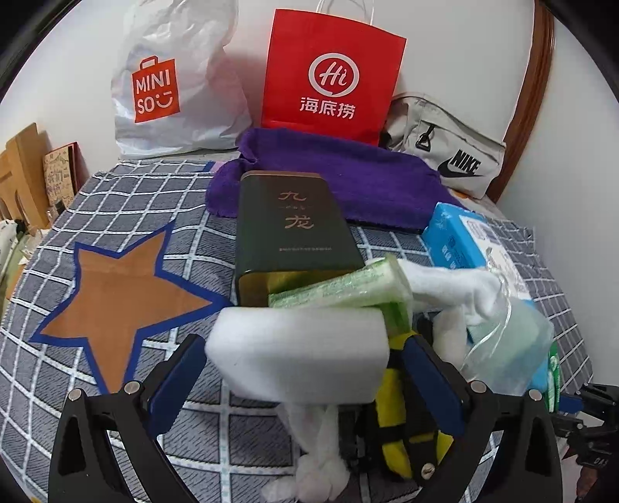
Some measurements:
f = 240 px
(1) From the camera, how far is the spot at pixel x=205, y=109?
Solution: It's about 27.1 centimetres away.
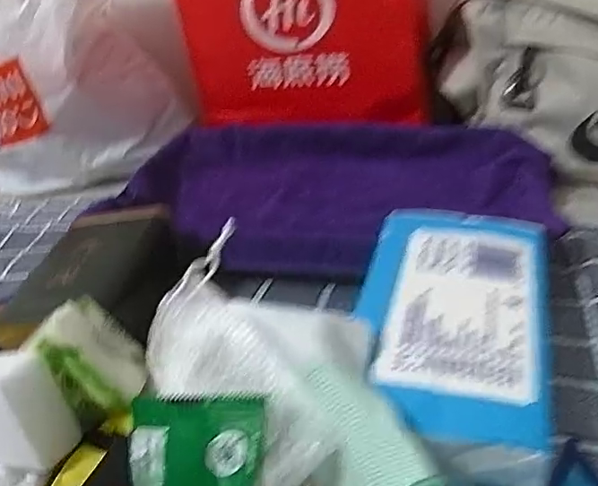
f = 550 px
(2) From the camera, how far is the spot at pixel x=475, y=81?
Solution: It's about 50.0 centimetres away.
